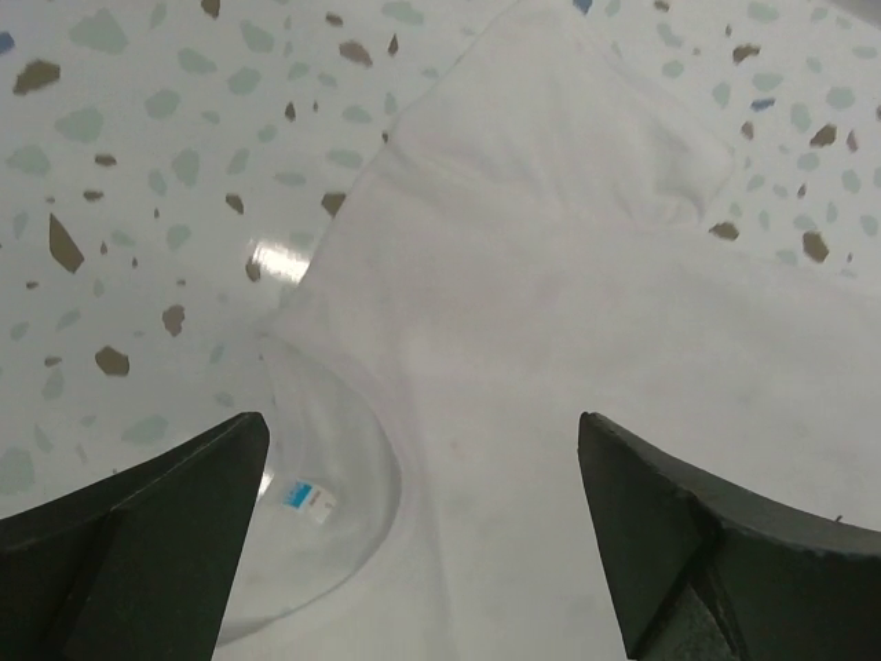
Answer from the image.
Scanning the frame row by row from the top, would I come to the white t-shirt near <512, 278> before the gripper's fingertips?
Yes.
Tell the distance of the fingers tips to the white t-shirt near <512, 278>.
180 mm.
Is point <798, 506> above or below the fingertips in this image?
Below.
